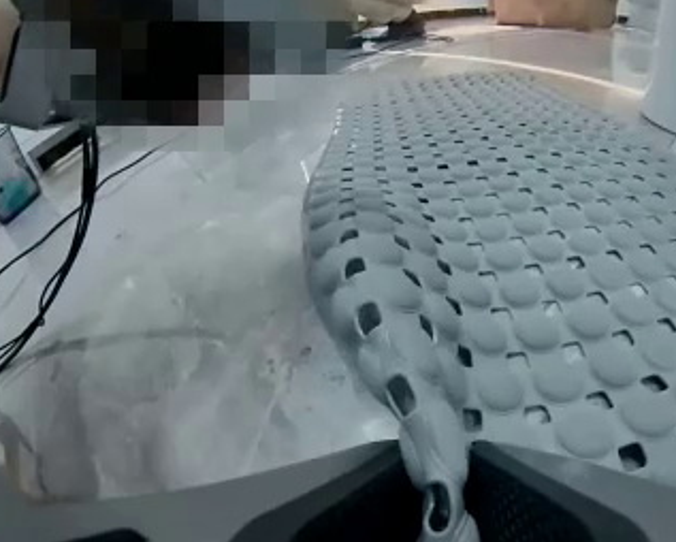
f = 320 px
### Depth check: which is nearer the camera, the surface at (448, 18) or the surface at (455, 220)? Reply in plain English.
Between the surface at (455, 220) and the surface at (448, 18), the nearer to the camera turns out to be the surface at (455, 220).

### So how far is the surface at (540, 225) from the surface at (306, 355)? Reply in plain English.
The vector from the surface at (540, 225) to the surface at (306, 355) has a length of 15.2 cm.

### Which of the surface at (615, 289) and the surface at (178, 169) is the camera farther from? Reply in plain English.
When the surface at (615, 289) and the surface at (178, 169) are compared by camera distance, the farther is the surface at (178, 169).

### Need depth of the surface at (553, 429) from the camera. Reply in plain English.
The distance from the camera to the surface at (553, 429) comes out to 9.9 cm.

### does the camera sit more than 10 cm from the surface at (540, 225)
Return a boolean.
True

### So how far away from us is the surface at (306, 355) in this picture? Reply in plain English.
The scene depth at the surface at (306, 355) is 16.8 cm.

